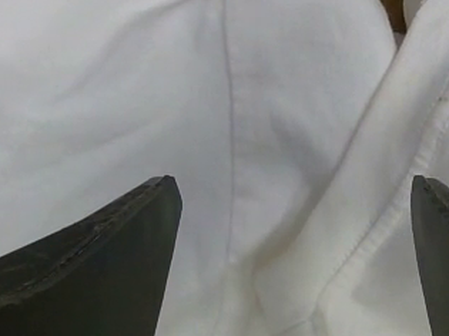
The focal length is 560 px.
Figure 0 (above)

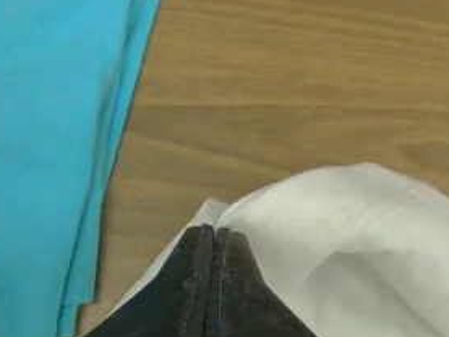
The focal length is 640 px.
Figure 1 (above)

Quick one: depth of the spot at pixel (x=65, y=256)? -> 8.3 in
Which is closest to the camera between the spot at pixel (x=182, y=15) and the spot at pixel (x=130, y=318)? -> the spot at pixel (x=130, y=318)
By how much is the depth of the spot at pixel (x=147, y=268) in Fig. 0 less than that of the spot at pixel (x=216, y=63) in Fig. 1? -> 4.8 in
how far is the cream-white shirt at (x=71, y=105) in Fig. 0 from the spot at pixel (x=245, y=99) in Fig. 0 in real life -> 2.6 in
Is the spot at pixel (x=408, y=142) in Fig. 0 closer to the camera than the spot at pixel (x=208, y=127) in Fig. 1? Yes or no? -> yes
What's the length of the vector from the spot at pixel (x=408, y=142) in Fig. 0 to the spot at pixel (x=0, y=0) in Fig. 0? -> 5.6 in
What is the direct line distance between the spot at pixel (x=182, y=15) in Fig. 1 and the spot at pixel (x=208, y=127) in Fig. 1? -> 1.9 in
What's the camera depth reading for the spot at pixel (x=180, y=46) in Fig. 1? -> 9.9 in
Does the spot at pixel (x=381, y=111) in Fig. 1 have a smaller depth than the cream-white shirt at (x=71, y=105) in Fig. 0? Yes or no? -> no
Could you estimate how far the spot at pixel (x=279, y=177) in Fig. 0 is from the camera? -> 8.1 in
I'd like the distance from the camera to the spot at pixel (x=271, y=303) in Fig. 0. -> 8.2 in
